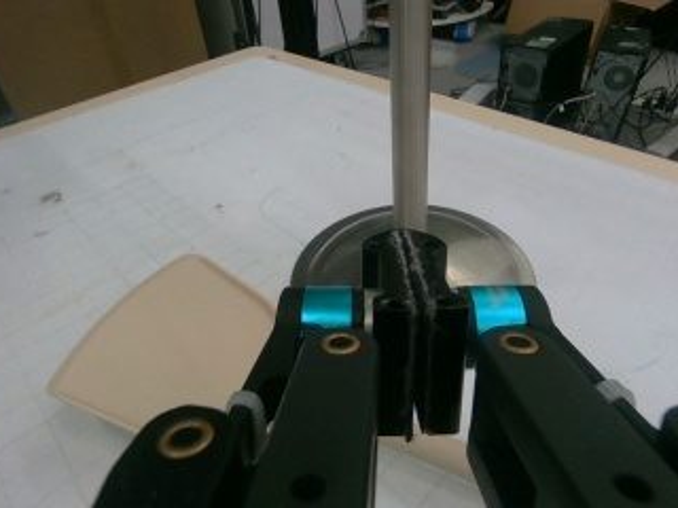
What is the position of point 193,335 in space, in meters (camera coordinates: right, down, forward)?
(-0.075, 0.042, 0.240)

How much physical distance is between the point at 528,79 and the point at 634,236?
4.590ft

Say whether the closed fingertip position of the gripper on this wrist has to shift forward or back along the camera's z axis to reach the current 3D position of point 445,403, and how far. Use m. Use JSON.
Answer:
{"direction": "back", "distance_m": 0.037}

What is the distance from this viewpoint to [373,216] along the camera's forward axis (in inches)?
12.96

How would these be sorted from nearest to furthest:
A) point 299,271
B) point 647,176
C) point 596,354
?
point 596,354 → point 299,271 → point 647,176

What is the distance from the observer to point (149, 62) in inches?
70.64

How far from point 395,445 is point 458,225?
0.157 m

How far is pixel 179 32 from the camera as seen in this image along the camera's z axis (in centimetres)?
181.1

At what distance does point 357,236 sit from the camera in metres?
0.314

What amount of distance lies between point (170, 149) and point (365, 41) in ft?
8.272

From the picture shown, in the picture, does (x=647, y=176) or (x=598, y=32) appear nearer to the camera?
(x=647, y=176)

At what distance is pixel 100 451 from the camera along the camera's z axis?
215 mm

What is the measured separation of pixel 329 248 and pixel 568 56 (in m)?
1.573

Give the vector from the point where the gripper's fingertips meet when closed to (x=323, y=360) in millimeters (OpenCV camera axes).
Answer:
(-14, 8, -48)

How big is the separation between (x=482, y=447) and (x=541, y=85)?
65.21 inches

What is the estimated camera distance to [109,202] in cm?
38.6

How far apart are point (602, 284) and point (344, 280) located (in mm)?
152

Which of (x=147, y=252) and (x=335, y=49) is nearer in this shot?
(x=147, y=252)

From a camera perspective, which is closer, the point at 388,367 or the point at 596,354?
the point at 388,367

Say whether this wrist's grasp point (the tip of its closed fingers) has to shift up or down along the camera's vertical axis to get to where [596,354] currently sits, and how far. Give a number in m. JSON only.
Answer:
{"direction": "down", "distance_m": 0.045}

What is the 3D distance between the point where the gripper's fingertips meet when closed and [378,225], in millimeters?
211

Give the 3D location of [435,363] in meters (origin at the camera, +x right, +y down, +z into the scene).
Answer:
(0.016, 0.018, 0.075)

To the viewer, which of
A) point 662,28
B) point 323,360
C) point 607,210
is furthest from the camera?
point 662,28

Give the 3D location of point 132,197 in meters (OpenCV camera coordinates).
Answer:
(-0.172, -0.047, 0.389)

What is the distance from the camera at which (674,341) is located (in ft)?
0.753

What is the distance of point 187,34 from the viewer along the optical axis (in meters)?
1.832

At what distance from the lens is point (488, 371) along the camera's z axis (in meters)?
0.065
